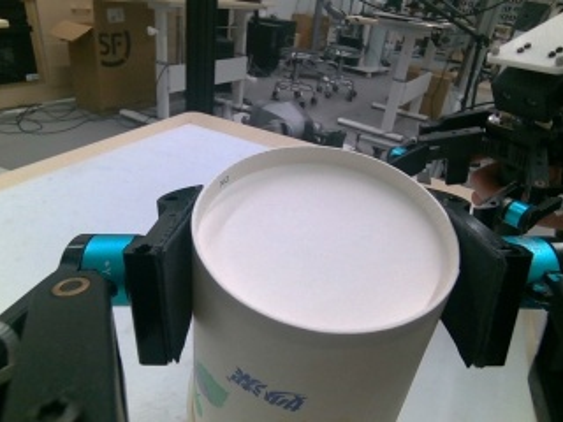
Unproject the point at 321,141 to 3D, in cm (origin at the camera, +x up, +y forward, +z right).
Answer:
(36.7, 202.5, 20.9)

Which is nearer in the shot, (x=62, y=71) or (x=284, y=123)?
(x=284, y=123)

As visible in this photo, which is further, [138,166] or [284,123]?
[284,123]

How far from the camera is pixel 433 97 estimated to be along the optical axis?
316.9 centimetres

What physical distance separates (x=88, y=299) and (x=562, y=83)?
0.296 metres

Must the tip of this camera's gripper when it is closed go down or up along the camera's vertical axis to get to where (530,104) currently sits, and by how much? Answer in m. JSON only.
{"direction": "up", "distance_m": 0.080}

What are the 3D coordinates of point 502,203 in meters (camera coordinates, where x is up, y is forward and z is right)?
(0.005, 0.235, 0.135)

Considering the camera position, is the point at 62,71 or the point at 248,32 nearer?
the point at 62,71

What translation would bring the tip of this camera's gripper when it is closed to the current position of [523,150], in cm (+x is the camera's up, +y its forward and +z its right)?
(5.0, 15.8, 16.4)

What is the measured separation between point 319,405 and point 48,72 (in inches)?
118.34

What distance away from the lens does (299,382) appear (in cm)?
7.2

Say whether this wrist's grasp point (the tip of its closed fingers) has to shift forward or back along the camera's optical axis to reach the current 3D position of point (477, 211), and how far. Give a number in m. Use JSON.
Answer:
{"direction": "forward", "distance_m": 0.125}

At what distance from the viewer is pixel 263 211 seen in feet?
0.293

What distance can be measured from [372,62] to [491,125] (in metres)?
5.107

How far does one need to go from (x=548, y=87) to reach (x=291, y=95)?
10.493ft

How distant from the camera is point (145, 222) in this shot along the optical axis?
37.7 cm

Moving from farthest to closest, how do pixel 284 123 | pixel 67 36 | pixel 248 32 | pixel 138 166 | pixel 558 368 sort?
pixel 248 32 > pixel 67 36 > pixel 284 123 > pixel 138 166 > pixel 558 368

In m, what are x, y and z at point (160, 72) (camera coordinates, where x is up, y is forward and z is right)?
(0.783, 2.145, -0.683)

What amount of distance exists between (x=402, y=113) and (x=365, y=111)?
0.316 m

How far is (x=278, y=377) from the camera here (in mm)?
73

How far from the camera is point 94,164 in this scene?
468 millimetres

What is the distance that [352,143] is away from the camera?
2.535 metres

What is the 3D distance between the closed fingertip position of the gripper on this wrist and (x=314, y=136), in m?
2.027

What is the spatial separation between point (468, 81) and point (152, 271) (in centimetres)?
176.4

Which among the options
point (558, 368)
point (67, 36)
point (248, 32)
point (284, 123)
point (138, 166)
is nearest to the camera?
point (558, 368)

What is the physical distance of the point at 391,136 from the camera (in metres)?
2.633

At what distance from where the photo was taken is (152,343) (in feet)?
0.256
